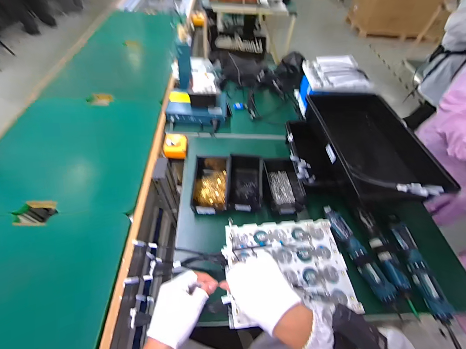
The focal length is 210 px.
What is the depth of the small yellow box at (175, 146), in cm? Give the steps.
Edges: (174, 133), (174, 159)
Physical span across the line of sight: about 9.1 cm
Span in pixels = 159 - 133 = 26 px
Distance = focal length * physical span / span in pixels = 210 * 9.1 / 26 = 73.5 cm
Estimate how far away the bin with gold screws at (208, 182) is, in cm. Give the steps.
Edges: (212, 156), (208, 214)
Physical span across the line of sight: about 17.9 cm
Span in pixels = sqrt((212 - 208)^2 + (214 - 156)^2) = 58 px
Distance = focal length * physical span / span in pixels = 210 * 17.9 / 58 = 64.8 cm
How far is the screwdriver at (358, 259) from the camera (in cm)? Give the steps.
Edges: (323, 207), (394, 302)
Physical span across the line of sight: about 32.3 cm
Span in pixels = sqrt((394 - 323)^2 + (302 - 207)^2) = 119 px
Distance = focal length * physical span / span in pixels = 210 * 32.3 / 119 = 57.0 cm
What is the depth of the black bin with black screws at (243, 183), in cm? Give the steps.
Edges: (248, 155), (244, 211)
Physical span across the line of sight: about 17.7 cm
Span in pixels = sqrt((248 - 244)^2 + (211 - 155)^2) = 56 px
Distance = focal length * physical span / span in pixels = 210 * 17.7 / 56 = 66.4 cm
